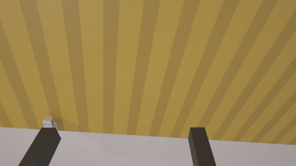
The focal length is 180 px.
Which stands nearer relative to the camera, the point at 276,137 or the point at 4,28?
the point at 4,28

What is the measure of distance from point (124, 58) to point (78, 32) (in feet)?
0.14

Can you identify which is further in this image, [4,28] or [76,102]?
[76,102]

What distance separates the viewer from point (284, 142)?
24.5cm

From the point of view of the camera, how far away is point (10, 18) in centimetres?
12.8

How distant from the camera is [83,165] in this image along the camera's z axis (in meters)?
1.63

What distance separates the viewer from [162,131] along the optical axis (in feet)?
0.71

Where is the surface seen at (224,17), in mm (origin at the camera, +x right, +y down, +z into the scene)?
(58, -50, 133)

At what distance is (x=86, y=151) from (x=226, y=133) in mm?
1489

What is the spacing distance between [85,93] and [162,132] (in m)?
0.10

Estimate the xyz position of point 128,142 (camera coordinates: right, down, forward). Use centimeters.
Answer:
(-16.1, 48.0, 142.4)

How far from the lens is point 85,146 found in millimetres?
1436

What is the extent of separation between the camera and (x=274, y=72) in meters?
0.17

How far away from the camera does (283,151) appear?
1.61m

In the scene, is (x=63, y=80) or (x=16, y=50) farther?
(x=63, y=80)

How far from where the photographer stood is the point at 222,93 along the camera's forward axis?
0.596 ft

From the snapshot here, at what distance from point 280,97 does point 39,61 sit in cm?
24.1
